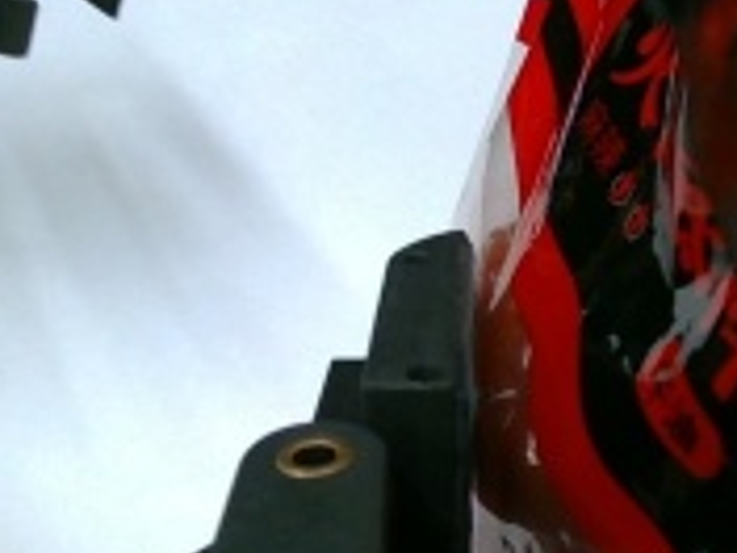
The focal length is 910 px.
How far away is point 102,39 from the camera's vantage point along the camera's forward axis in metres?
0.572

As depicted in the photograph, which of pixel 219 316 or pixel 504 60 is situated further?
pixel 504 60

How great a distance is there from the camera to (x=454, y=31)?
1.925 feet

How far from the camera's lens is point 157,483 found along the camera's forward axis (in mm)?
335

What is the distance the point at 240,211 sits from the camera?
17.65 inches

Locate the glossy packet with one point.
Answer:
(667, 261)

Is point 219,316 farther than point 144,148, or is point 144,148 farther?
point 144,148

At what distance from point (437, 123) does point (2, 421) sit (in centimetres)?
26.7

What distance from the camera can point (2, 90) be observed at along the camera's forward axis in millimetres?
532

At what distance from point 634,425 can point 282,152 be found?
16.82 inches

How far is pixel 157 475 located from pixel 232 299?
0.092 meters

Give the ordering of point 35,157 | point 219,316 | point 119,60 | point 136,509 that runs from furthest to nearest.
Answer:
point 119,60 > point 35,157 > point 219,316 > point 136,509

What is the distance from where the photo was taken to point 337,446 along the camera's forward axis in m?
0.075

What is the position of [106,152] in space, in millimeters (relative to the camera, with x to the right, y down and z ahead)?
(-132, -64, 487)

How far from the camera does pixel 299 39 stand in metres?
0.575

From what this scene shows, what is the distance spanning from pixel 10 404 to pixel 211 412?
2.99 inches

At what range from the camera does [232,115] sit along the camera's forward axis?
20.20 inches

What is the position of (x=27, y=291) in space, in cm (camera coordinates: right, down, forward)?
(-14.4, 0.6, 41.1)
